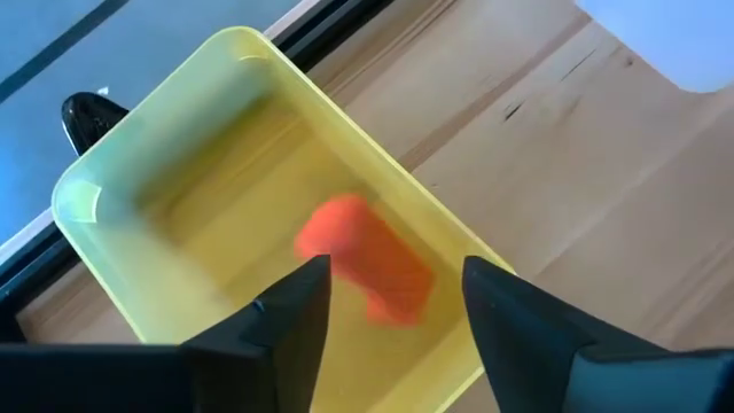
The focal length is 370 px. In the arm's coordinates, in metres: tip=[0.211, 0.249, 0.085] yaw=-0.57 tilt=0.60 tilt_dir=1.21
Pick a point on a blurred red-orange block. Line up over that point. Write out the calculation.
Blurred red-orange block: at (367, 258)
Spot straight below the gripper: (413, 285)
Gap right in the image ~ -0.023 m
Gap up in the image ~ 0.014 m
Image right, in the arm's axes = (cos(yaw), sin(yaw)) = (cos(-0.57), sin(-0.57)) = (0.842, -0.540)
Image up, in the arm's axes = (-sin(yaw), cos(yaw)) = (0.540, 0.842)
Move = gap right * image right + gap up * image up = -0.023 * (0.842, -0.540) + 0.014 * (0.540, 0.842) = (-0.012, 0.024) m
Goal = tip + move = (0.211, 0.249) + (-0.012, 0.024) = (0.199, 0.273) m
Length of the move = sqrt((-0.012)**2 + 0.024**2) = 0.027 m
Lined up to begin with (within 0.02 m)? 0.027 >= 0.02, so no
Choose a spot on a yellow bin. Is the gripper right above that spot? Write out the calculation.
Yellow bin: at (80, 195)
Spot straight below the gripper: (413, 285)
Gap right in the image ~ -0.159 m
Gap up in the image ~ 0.043 m
Image right, in the arm's axes = (cos(yaw), sin(yaw)) = (cos(-0.57), sin(-0.57)) = (0.842, -0.540)
Image up, in the arm's axes = (-sin(yaw), cos(yaw)) = (0.540, 0.842)
Move = gap right * image right + gap up * image up = -0.159 * (0.842, -0.540) + 0.043 * (0.540, 0.842) = (-0.111, 0.122) m
Goal = tip + move = (0.211, 0.249) + (-0.111, 0.122) = (0.100, 0.371) m
Length of the move = sqrt((-0.111)**2 + 0.122**2) = 0.165 m
Lined up (within 0.02 m)? 0.165 >= 0.02, so no
